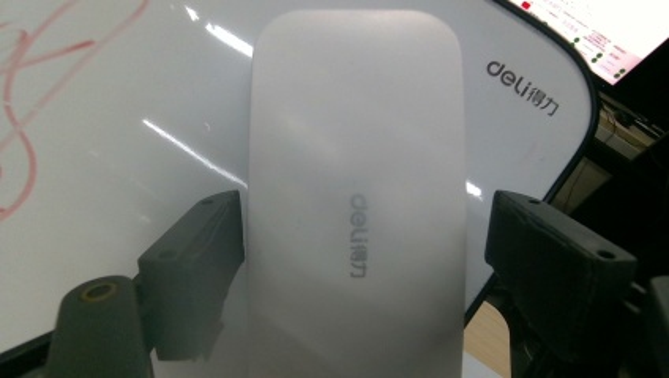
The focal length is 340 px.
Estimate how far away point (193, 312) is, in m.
0.066
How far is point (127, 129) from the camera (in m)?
0.125
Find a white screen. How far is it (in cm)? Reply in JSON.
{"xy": [608, 37], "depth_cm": 124.9}
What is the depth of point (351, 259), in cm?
8.7
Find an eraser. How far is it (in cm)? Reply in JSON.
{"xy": [355, 196], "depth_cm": 8.7}
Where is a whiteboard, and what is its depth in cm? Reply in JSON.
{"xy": [521, 87], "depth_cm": 12.4}
